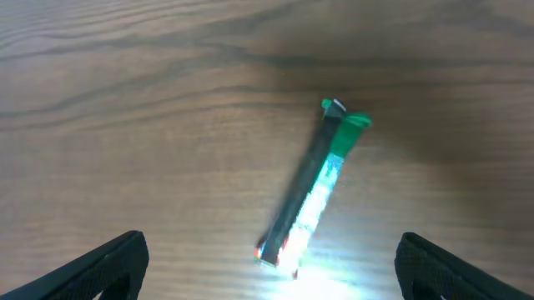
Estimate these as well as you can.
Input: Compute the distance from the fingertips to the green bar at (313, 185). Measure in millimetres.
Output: 124 millimeters
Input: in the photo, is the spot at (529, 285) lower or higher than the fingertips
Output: lower
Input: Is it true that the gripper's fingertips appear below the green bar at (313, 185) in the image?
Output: yes
